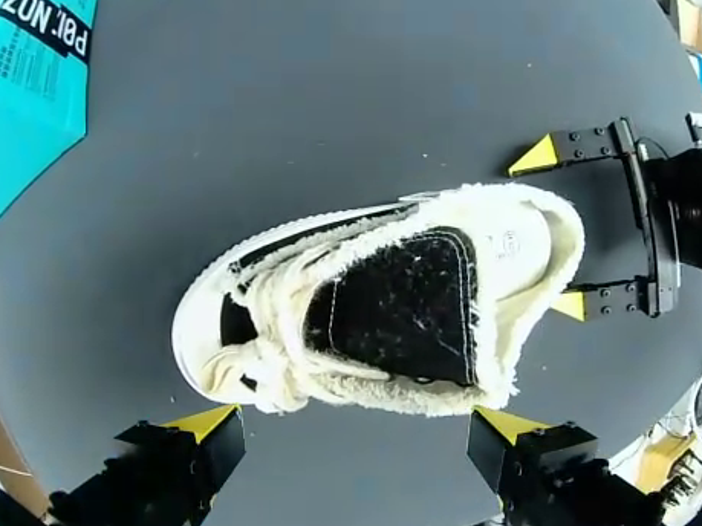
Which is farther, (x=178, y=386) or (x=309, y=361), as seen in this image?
(x=178, y=386)

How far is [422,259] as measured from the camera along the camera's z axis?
4.42 inches

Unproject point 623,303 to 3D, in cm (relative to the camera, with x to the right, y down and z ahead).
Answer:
(18.1, 2.1, 15.8)

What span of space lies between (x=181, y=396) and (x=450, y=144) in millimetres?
274

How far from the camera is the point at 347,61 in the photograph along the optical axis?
20.5cm

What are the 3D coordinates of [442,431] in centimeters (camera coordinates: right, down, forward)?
(7.2, 13.0, 22.0)

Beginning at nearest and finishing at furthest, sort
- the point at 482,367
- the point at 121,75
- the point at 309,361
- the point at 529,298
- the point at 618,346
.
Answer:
1. the point at 482,367
2. the point at 309,361
3. the point at 529,298
4. the point at 121,75
5. the point at 618,346

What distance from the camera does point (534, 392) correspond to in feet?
0.723

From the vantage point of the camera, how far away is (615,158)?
159mm

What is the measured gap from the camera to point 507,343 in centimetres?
13.8

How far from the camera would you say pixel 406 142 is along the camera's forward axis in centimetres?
20.8

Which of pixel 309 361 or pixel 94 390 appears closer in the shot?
pixel 309 361

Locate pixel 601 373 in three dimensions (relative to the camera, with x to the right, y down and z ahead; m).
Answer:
(0.235, 0.097, 0.222)

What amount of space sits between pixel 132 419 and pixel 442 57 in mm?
393

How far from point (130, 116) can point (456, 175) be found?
0.850 feet

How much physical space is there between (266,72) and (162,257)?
6.06 inches

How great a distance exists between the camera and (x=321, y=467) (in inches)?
8.60

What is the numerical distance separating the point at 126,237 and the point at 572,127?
0.370m

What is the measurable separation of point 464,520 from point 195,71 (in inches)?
18.38

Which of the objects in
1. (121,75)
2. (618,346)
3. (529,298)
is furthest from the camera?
(618,346)

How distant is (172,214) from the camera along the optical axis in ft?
0.675

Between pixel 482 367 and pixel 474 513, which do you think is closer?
pixel 482 367

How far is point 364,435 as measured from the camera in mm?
218
